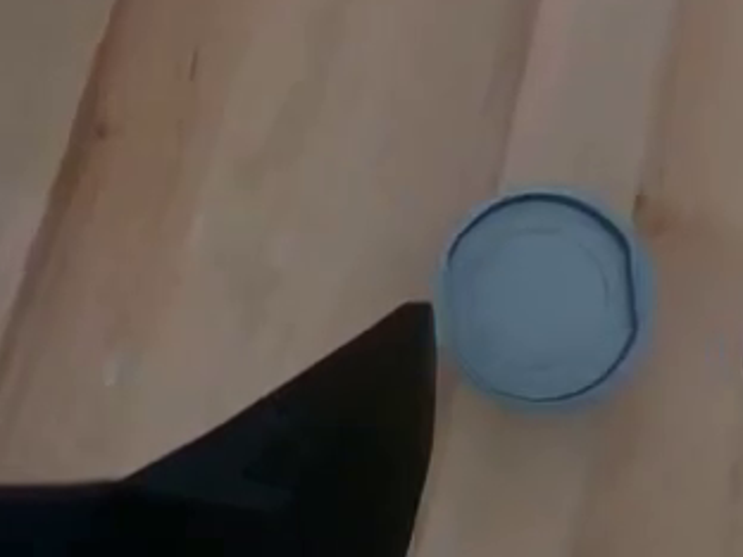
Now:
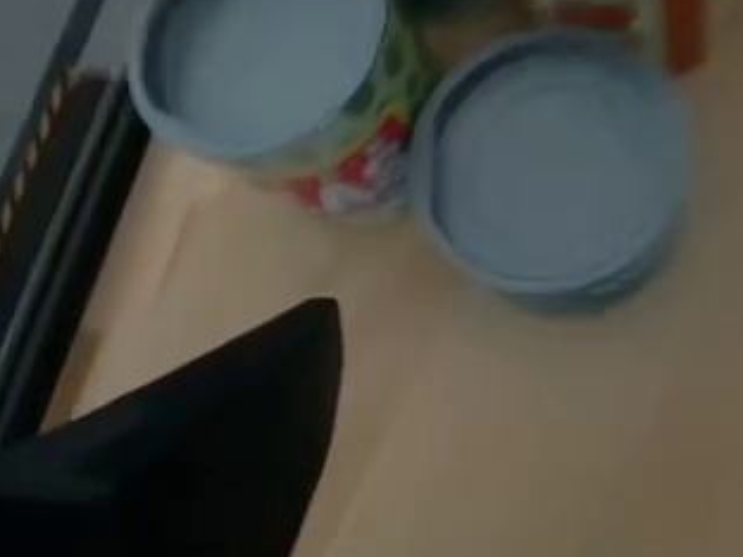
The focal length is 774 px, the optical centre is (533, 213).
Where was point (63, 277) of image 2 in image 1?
out of view
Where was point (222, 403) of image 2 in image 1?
on the gripper
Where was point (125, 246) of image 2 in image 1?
out of view
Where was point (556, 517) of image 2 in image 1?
out of view
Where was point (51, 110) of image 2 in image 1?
out of view
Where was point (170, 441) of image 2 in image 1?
on the gripper
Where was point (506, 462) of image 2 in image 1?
out of view
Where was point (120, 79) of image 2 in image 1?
out of view
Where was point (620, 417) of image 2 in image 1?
out of view
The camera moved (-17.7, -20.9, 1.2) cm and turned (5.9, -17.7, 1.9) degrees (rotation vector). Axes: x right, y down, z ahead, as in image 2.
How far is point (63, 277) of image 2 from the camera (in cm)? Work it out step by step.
In image 1: out of view, so can't triangulate
Depth by eye ≈ 38.8 cm
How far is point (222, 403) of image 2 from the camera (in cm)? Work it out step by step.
In image 1: it moves with the camera, so can't triangulate
Depth by eye ≈ 7.2 cm
